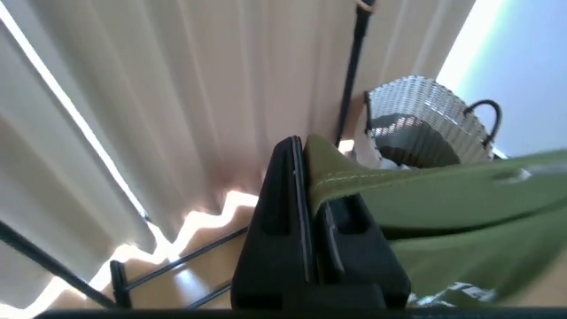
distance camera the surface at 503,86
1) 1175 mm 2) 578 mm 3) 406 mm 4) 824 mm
1
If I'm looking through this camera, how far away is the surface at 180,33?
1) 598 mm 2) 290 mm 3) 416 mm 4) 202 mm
1
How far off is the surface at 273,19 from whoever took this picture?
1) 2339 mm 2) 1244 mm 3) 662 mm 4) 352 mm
3
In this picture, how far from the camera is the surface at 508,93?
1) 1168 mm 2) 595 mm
1
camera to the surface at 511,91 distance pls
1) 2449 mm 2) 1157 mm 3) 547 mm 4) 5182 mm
2
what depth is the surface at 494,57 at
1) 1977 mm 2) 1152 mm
2
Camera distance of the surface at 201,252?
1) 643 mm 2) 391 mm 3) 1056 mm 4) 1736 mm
3
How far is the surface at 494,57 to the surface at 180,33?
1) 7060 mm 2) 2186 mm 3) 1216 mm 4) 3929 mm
3
